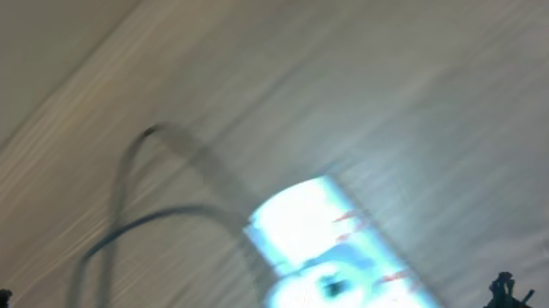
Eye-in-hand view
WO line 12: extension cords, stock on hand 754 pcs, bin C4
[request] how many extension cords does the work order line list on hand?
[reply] 754 pcs
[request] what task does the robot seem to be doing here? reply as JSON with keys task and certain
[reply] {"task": "possibly moving toward or handling a pale object near a cord", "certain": false}
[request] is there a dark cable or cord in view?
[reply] Yes, a dark looped cord is on the left side.
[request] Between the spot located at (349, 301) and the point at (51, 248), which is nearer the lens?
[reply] The spot located at (349, 301).
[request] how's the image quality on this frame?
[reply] It's badly blurred, and the pale object is overexposed.
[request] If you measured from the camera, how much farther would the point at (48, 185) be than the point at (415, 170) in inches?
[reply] 4.9 inches.
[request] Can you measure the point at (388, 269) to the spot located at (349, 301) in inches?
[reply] 1.8 inches.
